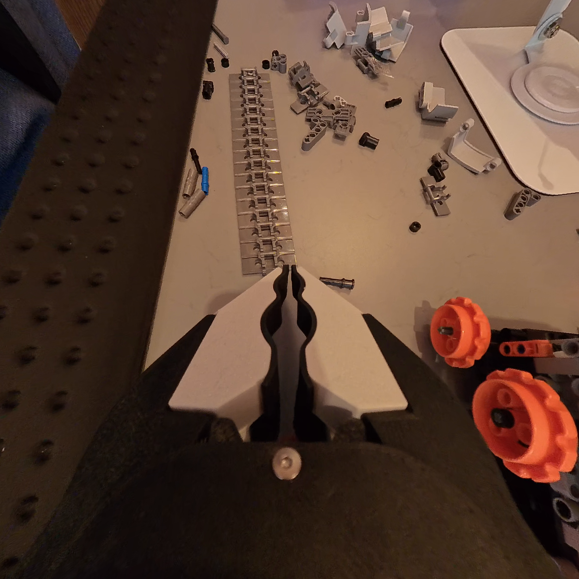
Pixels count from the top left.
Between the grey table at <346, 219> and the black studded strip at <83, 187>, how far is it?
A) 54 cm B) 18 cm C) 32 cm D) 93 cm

B) 18 cm

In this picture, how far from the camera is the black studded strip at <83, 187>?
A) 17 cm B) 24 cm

A) 17 cm

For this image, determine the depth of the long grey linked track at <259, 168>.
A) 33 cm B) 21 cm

B) 21 cm

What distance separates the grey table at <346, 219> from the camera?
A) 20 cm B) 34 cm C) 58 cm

A) 20 cm

